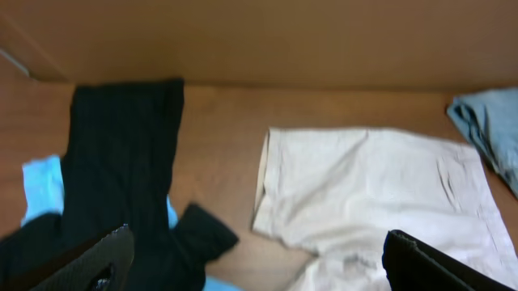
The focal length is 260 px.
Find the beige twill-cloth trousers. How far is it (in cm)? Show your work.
Location: (354, 183)
Edges: (255, 209), (498, 209)
Apparent size = 498 − 255 = 243 px
Physical size ≈ 56.4 cm
Distance = focal length × physical size / apparent size = 260 × 56.4 / 243 = 60.3 cm
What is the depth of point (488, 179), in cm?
63.9
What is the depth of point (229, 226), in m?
0.549
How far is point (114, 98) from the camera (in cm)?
62.6
